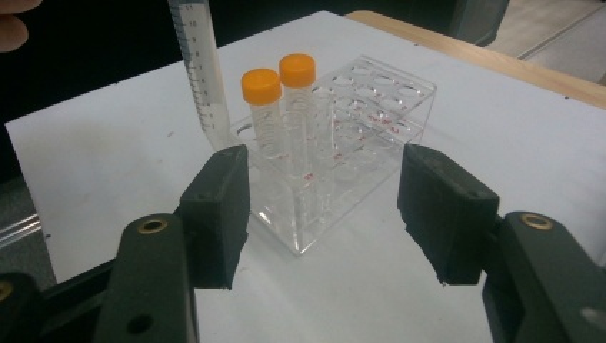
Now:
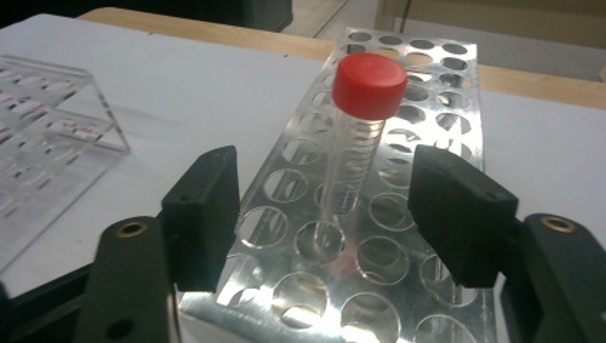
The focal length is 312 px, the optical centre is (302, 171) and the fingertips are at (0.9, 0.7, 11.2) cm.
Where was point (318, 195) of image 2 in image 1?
out of view
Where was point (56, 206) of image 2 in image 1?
[369, 186]
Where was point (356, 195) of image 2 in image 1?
out of view
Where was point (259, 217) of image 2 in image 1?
out of view
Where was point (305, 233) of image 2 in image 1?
out of view
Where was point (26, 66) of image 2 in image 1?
[381, 68]
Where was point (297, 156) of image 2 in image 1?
out of view
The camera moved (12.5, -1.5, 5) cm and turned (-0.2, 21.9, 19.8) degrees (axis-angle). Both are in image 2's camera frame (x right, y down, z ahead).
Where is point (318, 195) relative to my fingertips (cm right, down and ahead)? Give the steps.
Same point in image 1: out of view, so can't triangulate
Depth ≈ 13.5 cm
Right of the camera = (x - centre x) · depth / focal length = (318 - 302) · 13.5 / 312 = 0.7 cm
Down from the camera = (y - centre y) · depth / focal length = (195 - 171) · 13.5 / 312 = 1.0 cm
Offset = (right, down, depth) - fingertips = (0.7, 1.0, 13.5) - (0.9, 0.7, 11.2) = (-0.2, 0.3, 2.3) cm
Between the fingers? no
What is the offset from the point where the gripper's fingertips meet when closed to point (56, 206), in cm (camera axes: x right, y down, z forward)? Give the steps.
Same point in image 1: (369, 186)
Lens distortion: small
Corrected for the turn = (369, 186) rotated by (0.2, -21.9, -19.8) degrees = (252, 182)
Parallax in x = 252 - 56 = 196 px
Pixels from centre = 252 - 302 = -50 px
Depth = (focal length · move right - pixels from centre · move ahead) / parallax = (312 · 12.5 - (-50) · 5) / 196 = (3900 - (-250)) / 196 = 4150 / 196 = 21.2 cm
Right of the camera ≈ -16.9 cm
Down from the camera ≈ 2.4 cm
Offset = (right, down, depth) - fingertips = (-16.9, 2.4, 21.2) - (0.9, 0.7, 11.2) = (-17.8, 1.7, 10.0) cm
Between the fingers? no
